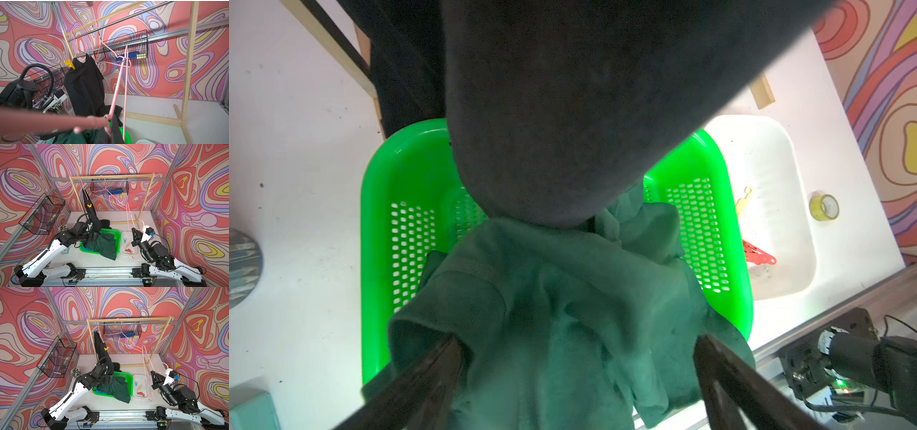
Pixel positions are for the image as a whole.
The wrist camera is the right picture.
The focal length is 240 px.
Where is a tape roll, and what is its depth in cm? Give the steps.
Pixel: (824, 206)
Edges: (824, 194), (824, 220)
Apparent size = 220 - 194 = 26 px
True size ≈ 4.6 cm
Distance = focal length · true size / apparent size = 240 · 4.6 / 26 = 42.5 cm
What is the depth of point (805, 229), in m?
0.35
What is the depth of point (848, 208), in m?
0.46
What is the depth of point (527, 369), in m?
0.13
